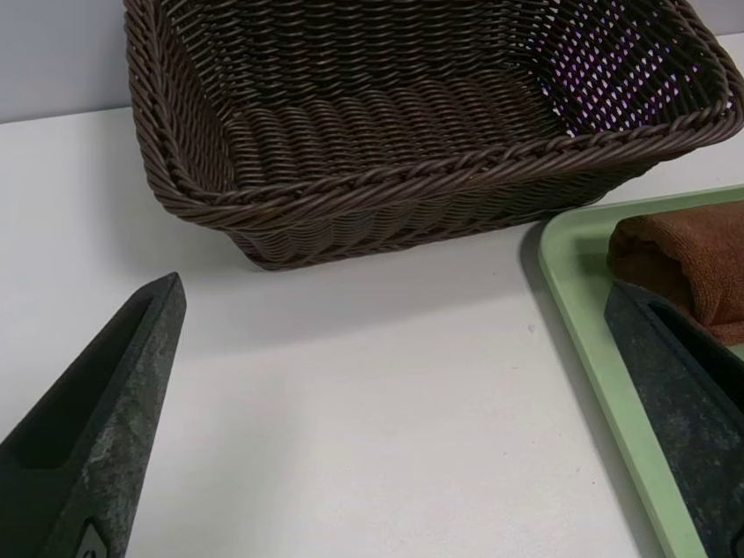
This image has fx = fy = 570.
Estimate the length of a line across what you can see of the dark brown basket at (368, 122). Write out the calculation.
Real size ≈ 28.1 cm
Edges: (137, 130), (737, 130)
Apparent size = 737 - 137 = 600 px
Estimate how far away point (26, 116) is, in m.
0.405
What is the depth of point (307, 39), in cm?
37.0
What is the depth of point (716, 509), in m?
0.085
